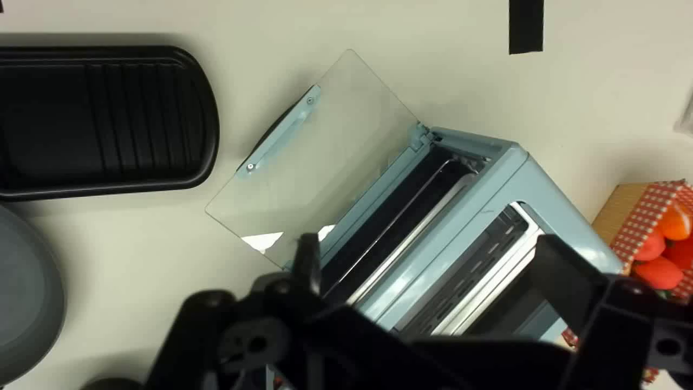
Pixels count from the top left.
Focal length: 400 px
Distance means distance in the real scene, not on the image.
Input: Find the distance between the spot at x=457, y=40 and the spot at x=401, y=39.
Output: 7.4 centimetres
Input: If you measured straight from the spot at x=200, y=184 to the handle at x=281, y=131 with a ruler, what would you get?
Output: 11.3 centimetres
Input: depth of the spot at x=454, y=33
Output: 49.6 centimetres
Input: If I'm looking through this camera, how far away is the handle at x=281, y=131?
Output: 44.2 centimetres
